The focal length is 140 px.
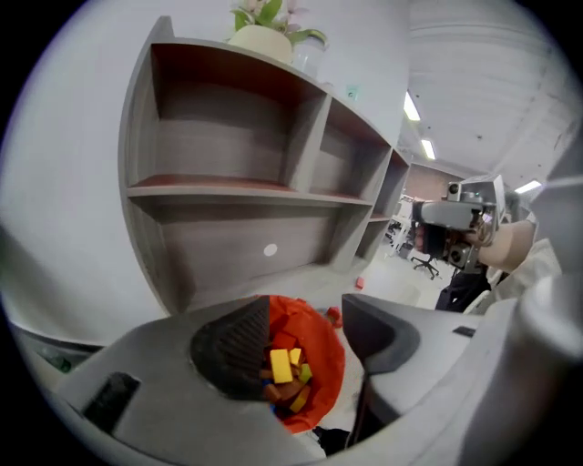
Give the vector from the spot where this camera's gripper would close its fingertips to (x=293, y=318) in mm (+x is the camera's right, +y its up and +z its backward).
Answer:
(-14, -84, -82)

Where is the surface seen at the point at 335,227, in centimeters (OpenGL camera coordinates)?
(16.8, 0.9, -59.9)

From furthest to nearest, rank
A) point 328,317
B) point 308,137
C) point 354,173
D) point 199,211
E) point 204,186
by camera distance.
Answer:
point 354,173, point 328,317, point 199,211, point 308,137, point 204,186

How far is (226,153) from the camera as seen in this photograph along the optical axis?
0.853ft

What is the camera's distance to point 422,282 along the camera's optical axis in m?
1.793

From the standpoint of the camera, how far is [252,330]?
65 millimetres

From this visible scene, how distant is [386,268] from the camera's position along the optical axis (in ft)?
2.302

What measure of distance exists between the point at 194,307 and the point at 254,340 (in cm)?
40.1

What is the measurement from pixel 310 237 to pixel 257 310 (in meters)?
0.474

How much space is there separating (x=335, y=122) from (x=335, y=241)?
459 millimetres

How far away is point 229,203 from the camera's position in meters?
0.315

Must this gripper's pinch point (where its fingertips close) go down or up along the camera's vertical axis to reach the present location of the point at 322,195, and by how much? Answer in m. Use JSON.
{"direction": "up", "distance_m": 0.132}

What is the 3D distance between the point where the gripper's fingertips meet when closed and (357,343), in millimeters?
55

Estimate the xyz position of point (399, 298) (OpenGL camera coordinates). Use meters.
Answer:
(0.454, -0.310, -0.493)

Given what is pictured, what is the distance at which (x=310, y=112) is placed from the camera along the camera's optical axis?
0.232m

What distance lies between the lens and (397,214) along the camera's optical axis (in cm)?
215.1

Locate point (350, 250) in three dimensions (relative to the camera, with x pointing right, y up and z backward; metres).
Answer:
(0.217, -0.086, -0.544)

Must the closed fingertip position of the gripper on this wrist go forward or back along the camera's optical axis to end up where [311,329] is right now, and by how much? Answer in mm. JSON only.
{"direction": "forward", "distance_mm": 69}

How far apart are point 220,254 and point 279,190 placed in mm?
266

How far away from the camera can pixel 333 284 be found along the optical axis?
0.530 m

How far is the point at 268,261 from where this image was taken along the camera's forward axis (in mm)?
477

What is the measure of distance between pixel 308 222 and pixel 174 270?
45.3 centimetres

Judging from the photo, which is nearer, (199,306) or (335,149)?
(199,306)

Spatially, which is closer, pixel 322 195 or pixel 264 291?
pixel 322 195

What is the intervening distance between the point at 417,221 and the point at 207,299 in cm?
51.9

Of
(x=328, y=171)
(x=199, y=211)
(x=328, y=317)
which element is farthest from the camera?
(x=328, y=171)
